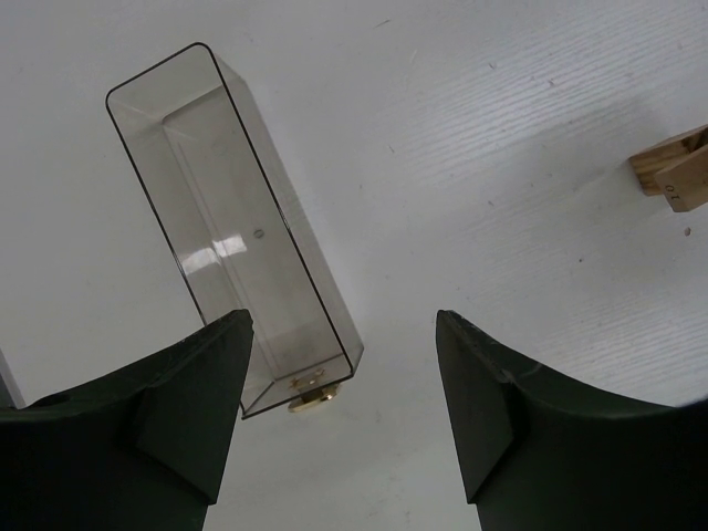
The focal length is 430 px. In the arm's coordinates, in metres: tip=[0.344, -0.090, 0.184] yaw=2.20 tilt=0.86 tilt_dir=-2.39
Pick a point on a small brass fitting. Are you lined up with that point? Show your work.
Small brass fitting: at (309, 401)
Where the gripper would land, going straight down: (381, 284)
Gap right in the picture ≈ -0.047 m
Gap up in the picture ≈ -0.076 m
Picture right, in the arm's axes = (cos(yaw), sin(yaw)) = (cos(2.20), sin(2.20)) = (-0.589, 0.808)
Picture up, in the arm's axes = (-sin(yaw), cos(yaw)) = (-0.808, -0.589)
Move = gap right × picture right + gap up × picture up = -0.047 × (-0.589, 0.808) + (-0.076) × (-0.808, -0.589) = (0.089, 0.007) m
New position = tip + move = (0.344, -0.090) + (0.089, 0.007) = (0.433, -0.083) m
Length of the move = √(0.089² + 0.007²) = 0.089 m
Lined up (within 0.02 m)? 0.089 ≥ 0.02, so no
